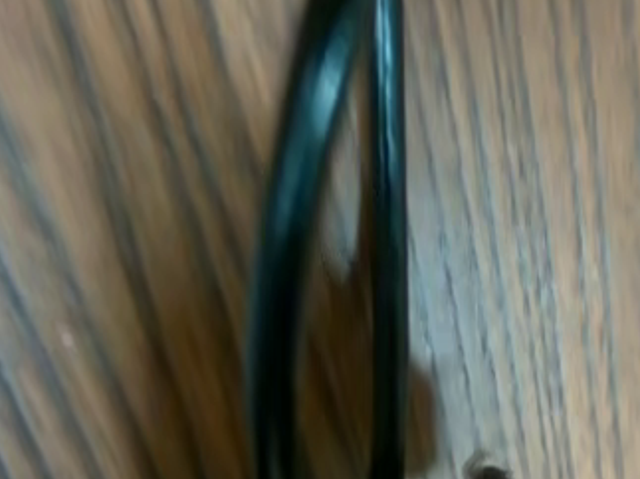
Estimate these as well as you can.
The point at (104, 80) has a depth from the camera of 7.7cm.
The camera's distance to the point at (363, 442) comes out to 9.3cm.
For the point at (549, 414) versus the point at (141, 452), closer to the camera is the point at (141, 452).
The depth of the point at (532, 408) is 10.8cm.
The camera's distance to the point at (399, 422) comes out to 9.2cm.
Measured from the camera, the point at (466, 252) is 9.7cm away.
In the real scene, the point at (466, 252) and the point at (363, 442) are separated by 3.2cm, point to point.
